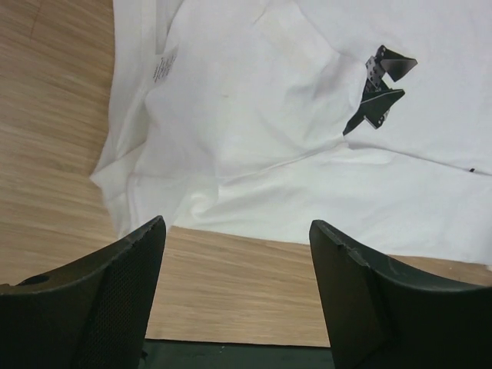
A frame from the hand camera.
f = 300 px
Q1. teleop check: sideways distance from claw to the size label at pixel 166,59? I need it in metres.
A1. 0.055 m left.

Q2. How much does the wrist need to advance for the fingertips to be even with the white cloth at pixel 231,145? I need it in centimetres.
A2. Approximately 11.6 cm.

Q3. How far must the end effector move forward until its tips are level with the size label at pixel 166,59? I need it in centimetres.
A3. Approximately 13.4 cm.

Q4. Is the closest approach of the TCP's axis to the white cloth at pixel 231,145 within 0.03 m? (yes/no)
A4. No.

